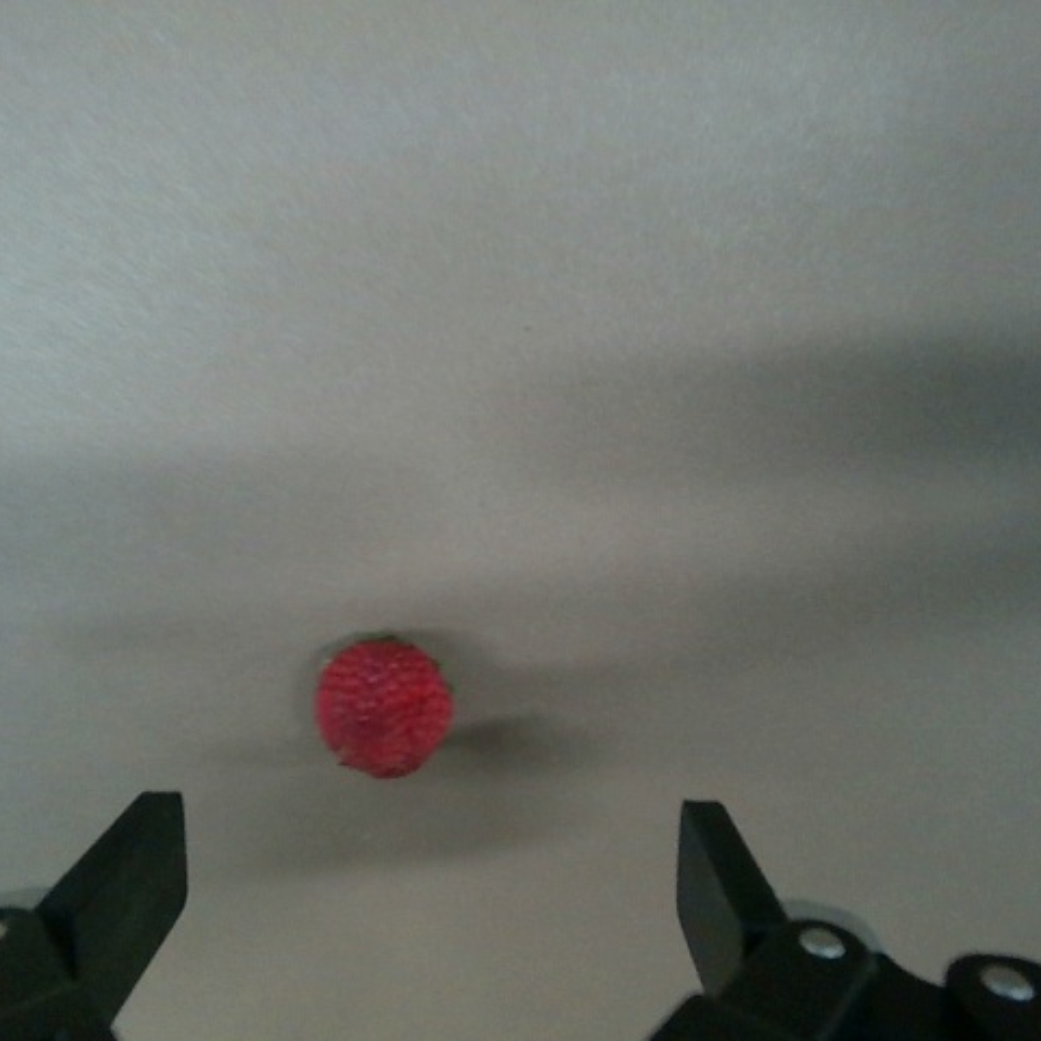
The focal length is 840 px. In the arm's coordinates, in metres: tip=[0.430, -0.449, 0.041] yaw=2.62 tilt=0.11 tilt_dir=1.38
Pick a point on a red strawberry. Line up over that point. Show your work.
Red strawberry: pixel (384, 705)
Going straight down, the gripper lands at: (438, 744)
Gap right in the image ≈ -0.011 m
Gap up in the image ≈ 0.020 m
Image right, in the arm's axes = (cos(yaw), sin(yaw)) = (cos(2.62), sin(2.62)) = (-0.867, 0.498)
Image up, in the arm's axes = (-sin(yaw), cos(yaw)) = (-0.498, -0.867)
Move = gap right · image right + gap up · image up = -0.011 · (-0.867, 0.498) + 0.020 · (-0.498, -0.867) = (0.000, -0.023) m
Target = tip + move = (0.430, -0.449) + (0.000, -0.023) = (0.430, -0.472) m
Distance to move = √(0.000² + (-0.023)²) = 0.023 m
Lined up to begin with (within 0.02 m)? 0.023 ≥ 0.02, so no
